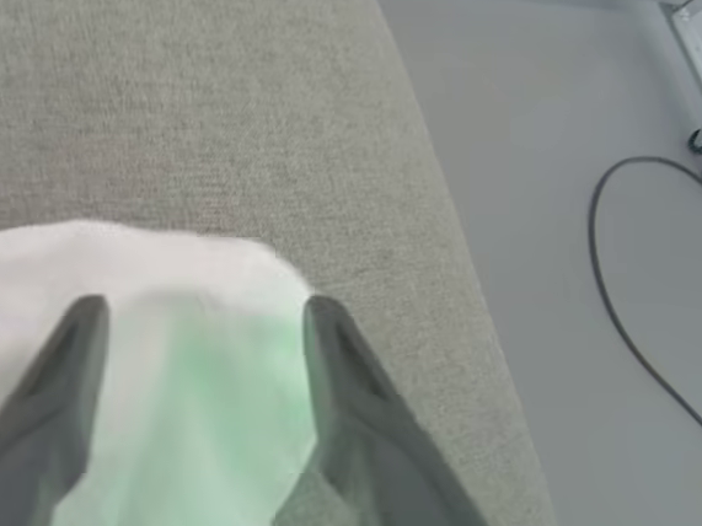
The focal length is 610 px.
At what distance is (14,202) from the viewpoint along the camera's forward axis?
156mm

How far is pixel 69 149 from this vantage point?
0.172 metres

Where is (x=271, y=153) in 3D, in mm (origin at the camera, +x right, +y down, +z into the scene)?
(-28, -39, 216)

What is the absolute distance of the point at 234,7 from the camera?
0.731 ft

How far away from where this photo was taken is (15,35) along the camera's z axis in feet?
0.574

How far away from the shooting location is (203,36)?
0.216 metres

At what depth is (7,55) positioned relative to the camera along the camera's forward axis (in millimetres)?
171

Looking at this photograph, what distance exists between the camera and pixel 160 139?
0.635 ft

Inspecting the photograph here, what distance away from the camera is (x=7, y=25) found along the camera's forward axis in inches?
6.88

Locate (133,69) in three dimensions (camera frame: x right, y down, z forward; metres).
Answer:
(-0.074, -0.067, 0.196)

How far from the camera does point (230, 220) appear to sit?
198mm
